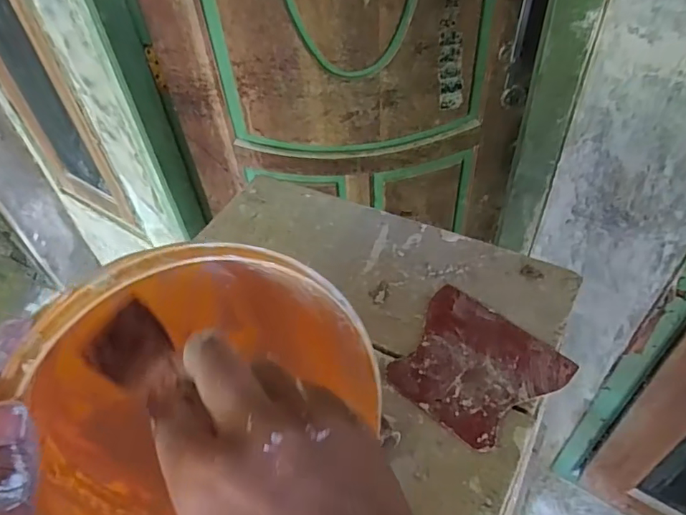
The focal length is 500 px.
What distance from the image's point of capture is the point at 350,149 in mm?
1164

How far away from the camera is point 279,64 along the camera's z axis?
1.004 metres

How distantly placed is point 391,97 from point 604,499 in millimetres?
872

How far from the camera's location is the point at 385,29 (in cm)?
95.9

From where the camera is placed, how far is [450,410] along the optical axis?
0.361m

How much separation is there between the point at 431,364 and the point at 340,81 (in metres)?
0.789

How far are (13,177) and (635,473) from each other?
174.1cm

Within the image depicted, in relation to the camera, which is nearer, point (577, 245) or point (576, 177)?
point (576, 177)

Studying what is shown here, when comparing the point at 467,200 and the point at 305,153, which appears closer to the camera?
the point at 305,153

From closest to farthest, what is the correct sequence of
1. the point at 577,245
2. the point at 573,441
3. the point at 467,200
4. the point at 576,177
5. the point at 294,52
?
the point at 576,177 < the point at 577,245 < the point at 573,441 < the point at 294,52 < the point at 467,200

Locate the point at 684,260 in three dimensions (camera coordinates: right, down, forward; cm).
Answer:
(35.3, 0.3, 51.8)

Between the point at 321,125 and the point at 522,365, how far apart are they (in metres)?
0.846

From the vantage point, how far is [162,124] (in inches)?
42.42

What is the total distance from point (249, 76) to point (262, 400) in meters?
0.953

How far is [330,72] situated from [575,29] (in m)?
0.647

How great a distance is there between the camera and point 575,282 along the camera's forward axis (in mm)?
423

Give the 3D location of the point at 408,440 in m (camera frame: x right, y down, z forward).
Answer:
(0.047, 0.130, 0.356)

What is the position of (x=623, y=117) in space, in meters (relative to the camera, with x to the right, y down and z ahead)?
(0.259, -0.129, 0.462)

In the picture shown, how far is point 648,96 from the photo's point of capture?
0.439 m

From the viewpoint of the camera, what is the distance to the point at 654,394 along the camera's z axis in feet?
2.175

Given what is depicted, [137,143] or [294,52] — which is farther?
[137,143]

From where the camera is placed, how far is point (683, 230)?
49.7 cm

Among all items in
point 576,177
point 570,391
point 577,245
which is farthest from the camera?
point 570,391
